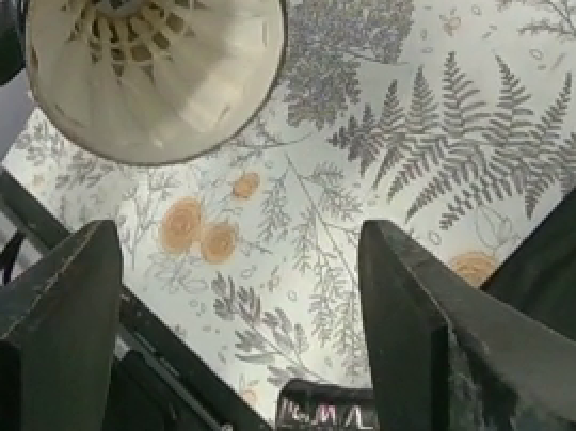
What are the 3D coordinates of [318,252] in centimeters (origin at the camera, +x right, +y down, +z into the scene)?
(1.7, 2.0, 47.3)

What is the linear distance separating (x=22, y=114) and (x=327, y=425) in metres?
0.527

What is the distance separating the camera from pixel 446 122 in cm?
45.2

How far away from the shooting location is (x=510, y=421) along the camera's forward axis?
70 millimetres

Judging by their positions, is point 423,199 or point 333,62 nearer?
point 423,199

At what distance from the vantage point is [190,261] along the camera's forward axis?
53.4cm

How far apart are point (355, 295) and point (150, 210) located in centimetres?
19.0

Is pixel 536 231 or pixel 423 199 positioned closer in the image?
pixel 536 231

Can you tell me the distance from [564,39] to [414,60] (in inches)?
3.45

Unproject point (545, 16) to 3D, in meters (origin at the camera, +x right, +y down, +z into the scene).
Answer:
(0.135, -0.105, 0.437)

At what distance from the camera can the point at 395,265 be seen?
0.119 m

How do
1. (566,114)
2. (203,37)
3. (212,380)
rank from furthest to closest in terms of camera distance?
(212,380), (566,114), (203,37)

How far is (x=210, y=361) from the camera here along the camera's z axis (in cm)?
49.4

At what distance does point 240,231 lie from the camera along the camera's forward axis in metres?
0.518

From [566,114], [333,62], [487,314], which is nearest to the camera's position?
[487,314]

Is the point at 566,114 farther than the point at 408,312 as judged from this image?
Yes

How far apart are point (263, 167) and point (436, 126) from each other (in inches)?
4.70

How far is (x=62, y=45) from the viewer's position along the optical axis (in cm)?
20.9

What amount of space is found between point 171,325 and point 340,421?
0.178 m

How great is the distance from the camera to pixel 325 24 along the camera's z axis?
54.0cm

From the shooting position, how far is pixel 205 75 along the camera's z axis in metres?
0.225

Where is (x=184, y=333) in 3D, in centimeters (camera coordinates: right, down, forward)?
(-6.4, 7.1, 51.5)

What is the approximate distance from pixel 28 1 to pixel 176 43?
0.047 meters
